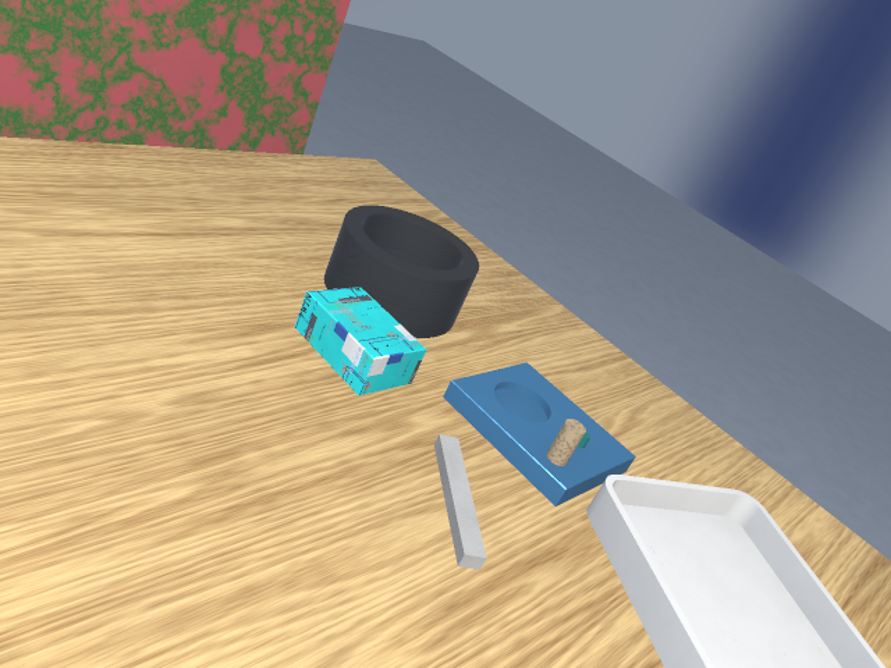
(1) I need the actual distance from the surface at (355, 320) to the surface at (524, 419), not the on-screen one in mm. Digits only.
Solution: 121
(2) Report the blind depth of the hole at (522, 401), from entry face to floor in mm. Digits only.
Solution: 6
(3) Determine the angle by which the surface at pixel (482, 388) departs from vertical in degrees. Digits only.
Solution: 90
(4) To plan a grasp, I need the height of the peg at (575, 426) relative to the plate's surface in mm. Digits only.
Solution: 25
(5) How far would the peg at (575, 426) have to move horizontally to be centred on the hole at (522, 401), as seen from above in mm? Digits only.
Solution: 51
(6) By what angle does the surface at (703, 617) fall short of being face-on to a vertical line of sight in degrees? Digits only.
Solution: 0
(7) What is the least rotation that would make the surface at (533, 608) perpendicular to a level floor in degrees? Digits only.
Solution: 90
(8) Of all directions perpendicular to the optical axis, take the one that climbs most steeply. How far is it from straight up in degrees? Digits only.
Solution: 28
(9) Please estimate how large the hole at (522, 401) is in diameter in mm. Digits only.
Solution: 39
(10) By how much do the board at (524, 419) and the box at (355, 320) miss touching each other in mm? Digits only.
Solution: 21
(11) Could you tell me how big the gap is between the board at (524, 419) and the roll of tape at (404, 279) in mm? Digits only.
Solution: 55
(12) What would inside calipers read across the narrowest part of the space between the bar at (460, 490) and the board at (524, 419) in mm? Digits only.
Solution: 29
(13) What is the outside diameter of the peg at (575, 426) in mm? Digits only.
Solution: 13
